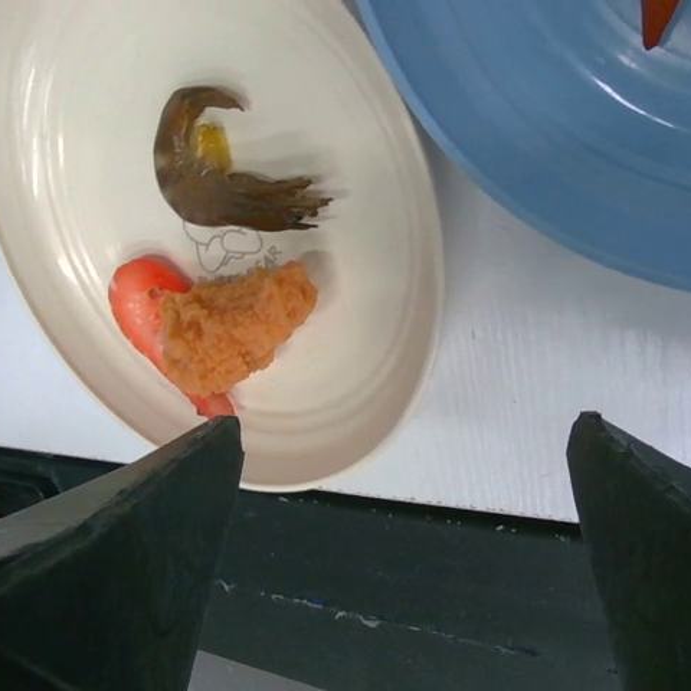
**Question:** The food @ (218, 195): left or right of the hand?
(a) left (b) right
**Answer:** (a) left

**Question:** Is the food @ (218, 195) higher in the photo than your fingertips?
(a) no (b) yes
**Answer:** (b) yes

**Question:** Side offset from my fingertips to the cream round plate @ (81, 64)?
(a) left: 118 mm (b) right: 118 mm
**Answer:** (a) left: 118 mm

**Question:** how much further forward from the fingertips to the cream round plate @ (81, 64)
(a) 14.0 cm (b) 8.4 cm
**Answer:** (a) 14.0 cm

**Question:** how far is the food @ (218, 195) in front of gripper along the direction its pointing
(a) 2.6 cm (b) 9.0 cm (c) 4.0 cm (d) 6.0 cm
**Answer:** (b) 9.0 cm

